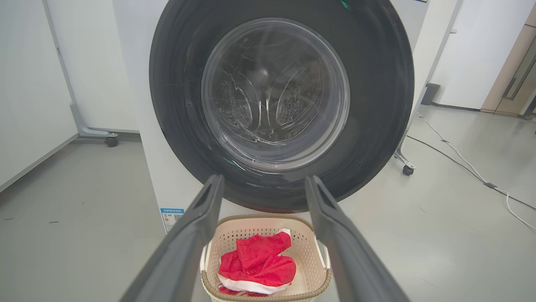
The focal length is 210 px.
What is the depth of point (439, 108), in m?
2.93
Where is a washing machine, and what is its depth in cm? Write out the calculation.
Position in the image: (270, 80)
Edge pixels: (136, 115), (409, 115)
Size in pixels = 409 - 136 = 273 px
True size ≈ 52.9 cm
Distance = focal length * true size / size in pixels = 210 * 52.9 / 273 = 40.7 cm
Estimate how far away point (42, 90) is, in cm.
84.0
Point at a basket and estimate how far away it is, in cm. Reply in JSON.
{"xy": [237, 227], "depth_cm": 57.5}
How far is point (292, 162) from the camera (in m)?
0.51
